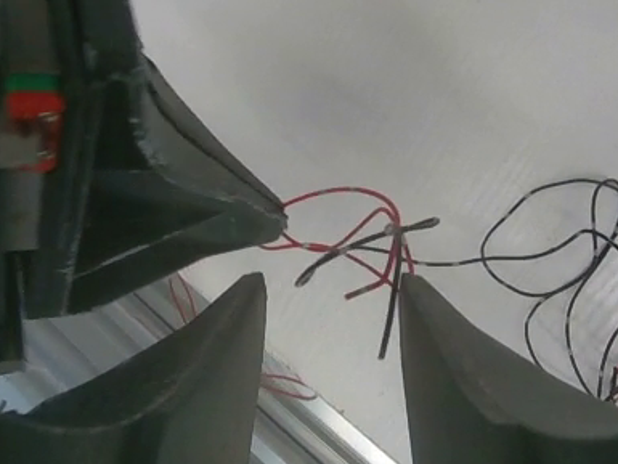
Measured from the camera, the farther of the surface at (580, 374) and the surface at (251, 87) is the surface at (251, 87).
The depth of the surface at (209, 52) is 359 millimetres.
The estimated distance from the surface at (156, 203) to the surface at (209, 52) is 210 millimetres.
